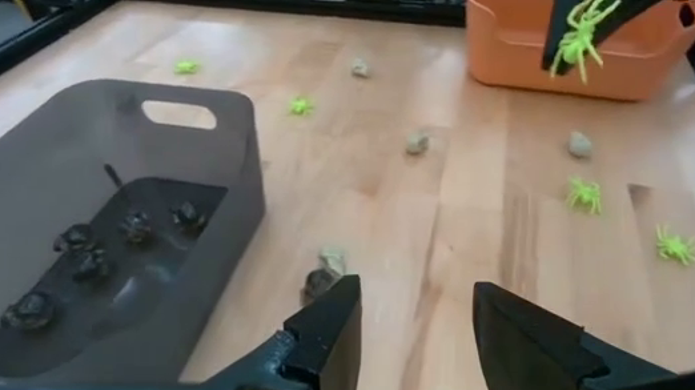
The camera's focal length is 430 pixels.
> To crop away whatever lies beyond the dark trinket located at (27, 316), on the side opposite the green spider located at (678, 248), which edge of the image would you trim, left or right?
Left.
> If someone looked at this image through the back of the sheet, on which side of the dark trinket located at (27, 316) would they see the green spider located at (678, 248), right or left?
Left.
> Going from the top of the image toward the bottom, which do you get to later: the dark trinket located at (27, 316) or the green spider located at (678, 248)?
The dark trinket.
